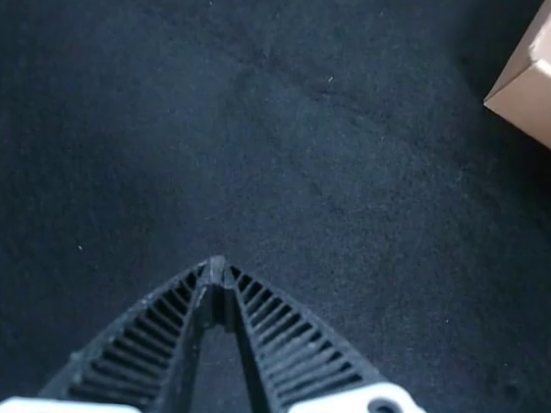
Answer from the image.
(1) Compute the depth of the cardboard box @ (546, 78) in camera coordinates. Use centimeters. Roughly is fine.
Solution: ~19 centimeters.
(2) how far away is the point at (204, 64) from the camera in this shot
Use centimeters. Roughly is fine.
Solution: ~21 centimeters.
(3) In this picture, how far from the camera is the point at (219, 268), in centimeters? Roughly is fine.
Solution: ~12 centimeters.
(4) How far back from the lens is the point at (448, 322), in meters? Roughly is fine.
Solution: ~0.19 meters.
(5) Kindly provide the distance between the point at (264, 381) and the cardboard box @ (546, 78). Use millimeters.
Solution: ~182 millimeters.
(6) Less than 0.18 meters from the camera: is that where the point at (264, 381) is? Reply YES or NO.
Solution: YES.
